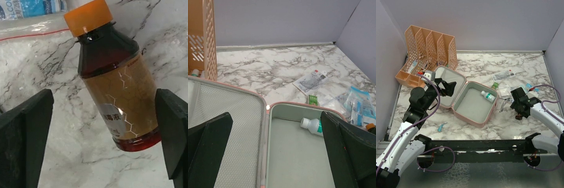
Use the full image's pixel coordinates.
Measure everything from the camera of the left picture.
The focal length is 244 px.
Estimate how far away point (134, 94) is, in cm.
14.8
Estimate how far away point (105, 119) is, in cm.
15.9
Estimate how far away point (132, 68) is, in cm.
14.6
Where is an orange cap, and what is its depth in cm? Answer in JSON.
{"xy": [89, 17], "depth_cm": 14.1}
